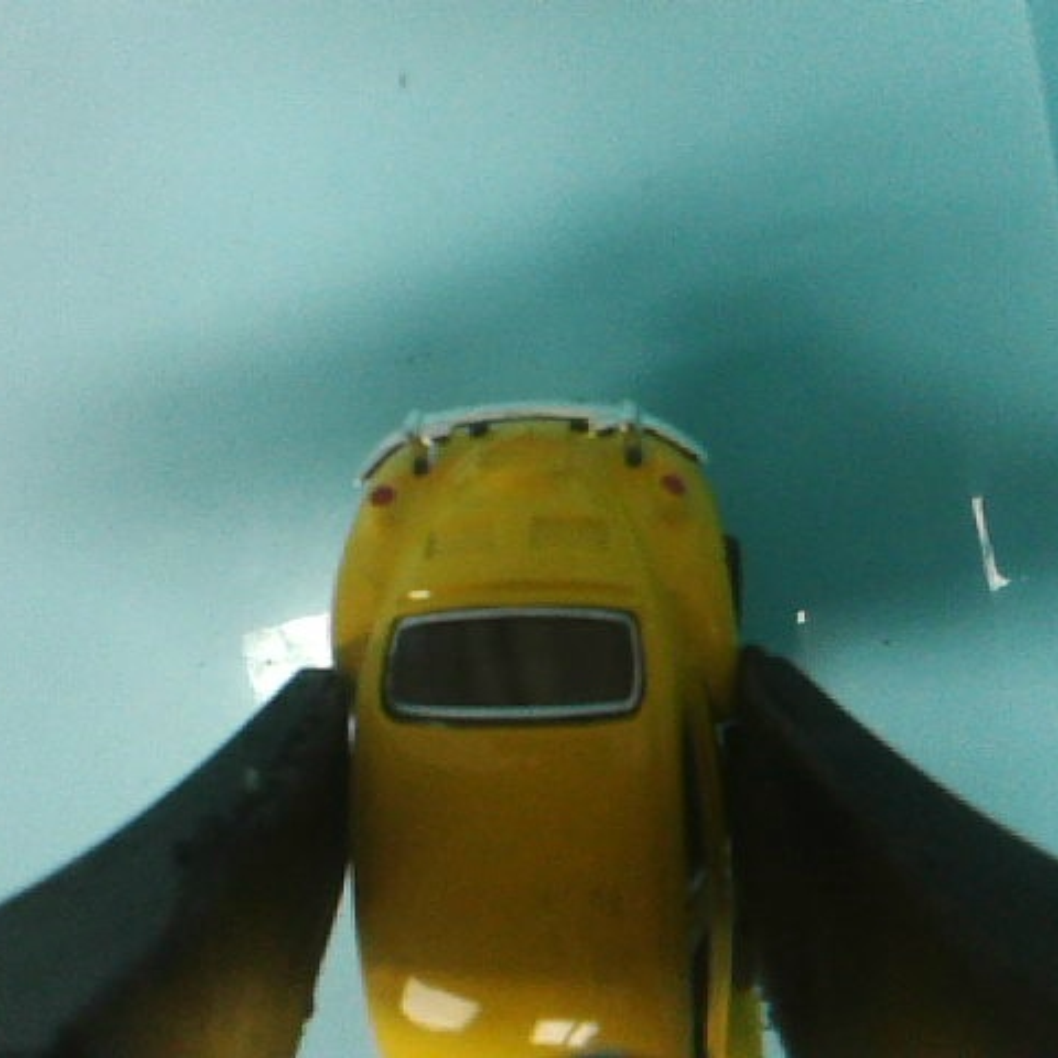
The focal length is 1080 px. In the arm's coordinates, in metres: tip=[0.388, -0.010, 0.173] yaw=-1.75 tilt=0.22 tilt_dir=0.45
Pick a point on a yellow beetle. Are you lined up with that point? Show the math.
Yellow beetle: at (536, 752)
Going straight down, the gripper lands at: (533, 794)
Gap right in the picture ~ 0.000 m
Gap up in the picture ~ 0.009 m
Picture right, in the arm's axes = (cos(yaw), sin(yaw)) = (cos(-1.75), sin(-1.75)) = (-0.178, -0.984)
Picture up, in the arm's axes = (-sin(yaw), cos(yaw)) = (0.984, -0.178)
Move = gap right * picture right + gap up * picture up = 0.000 * (-0.178, -0.984) + 0.009 * (0.984, -0.178) = (0.009, -0.002) m
Goal = tip + move = (0.388, -0.010) + (0.009, -0.002) = (0.397, -0.012) m
Distance to move = sqrt(0.009**2 + (-0.002)**2) = 0.009 m
Lined up (within 0.02 m)? 0.009 < 0.02, so yes
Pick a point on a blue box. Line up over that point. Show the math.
Blue box: at (98, 331)
Going straight down, the gripper lands at: (533, 794)
Gap right in the picture ~ -0.073 m
Gap up in the picture ~ 0.045 m
Picture right, in the arm's axes = (cos(yaw), sin(yaw)) = (cos(-1.75), sin(-1.75)) = (-0.178, -0.984)
Picture up, in the arm's axes = (-sin(yaw), cos(yaw)) = (0.984, -0.178)
Move = gap right * picture right + gap up * picture up = -0.073 * (-0.178, -0.984) + 0.045 * (0.984, -0.178) = (0.057, 0.064) m
Goal = tip + move = (0.388, -0.010) + (0.057, 0.064) = (0.445, 0.054) m
Distance to move = sqrt(0.057**2 + 0.064**2) = 0.086 m
Already lined up (within 0.02 m)? 0.086 >= 0.02, so no
